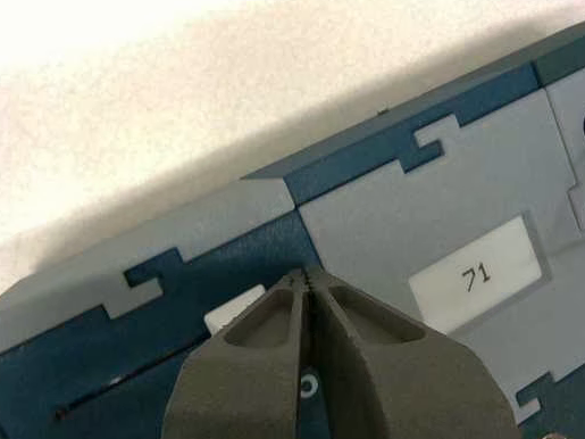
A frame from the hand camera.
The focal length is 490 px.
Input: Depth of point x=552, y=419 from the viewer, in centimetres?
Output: Depth: 18.3 cm.
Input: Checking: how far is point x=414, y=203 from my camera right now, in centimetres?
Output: Roughly 16.2 cm from the viewpoint.
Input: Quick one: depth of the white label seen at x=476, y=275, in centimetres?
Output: Estimated at 17.1 cm.
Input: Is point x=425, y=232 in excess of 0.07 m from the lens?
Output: yep
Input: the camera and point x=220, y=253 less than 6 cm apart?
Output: nope
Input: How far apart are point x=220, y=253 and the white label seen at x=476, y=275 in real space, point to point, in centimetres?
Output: Somewhere around 8.9 cm.
